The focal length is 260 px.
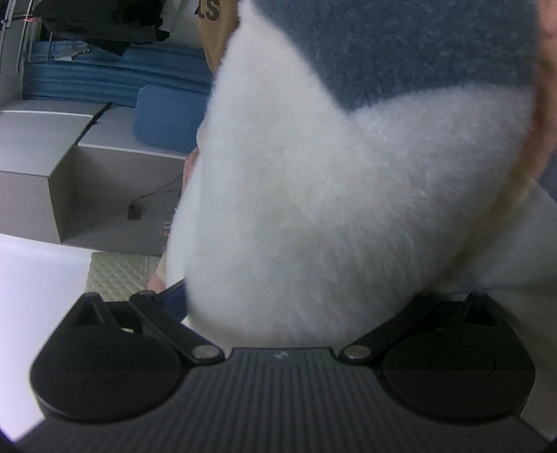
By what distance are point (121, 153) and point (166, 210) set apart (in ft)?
1.541

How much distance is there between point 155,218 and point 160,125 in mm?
591

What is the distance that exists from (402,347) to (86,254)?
5.192 ft

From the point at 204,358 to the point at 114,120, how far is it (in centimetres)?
186.5

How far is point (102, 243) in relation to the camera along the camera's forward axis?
46.77 inches

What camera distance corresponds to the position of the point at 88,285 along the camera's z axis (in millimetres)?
938

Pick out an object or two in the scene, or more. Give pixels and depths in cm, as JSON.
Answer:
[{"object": "quilted beige headboard", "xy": [118, 275], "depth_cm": 106.1}, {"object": "brown sweatshirt", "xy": [215, 31], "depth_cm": 28.8}]

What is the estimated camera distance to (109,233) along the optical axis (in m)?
1.263

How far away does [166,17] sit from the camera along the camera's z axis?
1357 millimetres

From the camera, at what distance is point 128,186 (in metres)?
1.358

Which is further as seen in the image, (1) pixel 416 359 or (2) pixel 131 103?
(2) pixel 131 103

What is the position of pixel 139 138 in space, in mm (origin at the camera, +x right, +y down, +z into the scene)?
(-804, -430, 1238)

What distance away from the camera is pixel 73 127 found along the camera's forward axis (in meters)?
1.135

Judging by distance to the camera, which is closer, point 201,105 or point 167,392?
point 167,392

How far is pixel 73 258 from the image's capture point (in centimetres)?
111.0

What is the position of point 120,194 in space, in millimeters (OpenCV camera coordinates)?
(-1005, -129, 1365)

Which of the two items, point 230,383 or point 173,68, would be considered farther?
point 173,68

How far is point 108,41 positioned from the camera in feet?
3.387
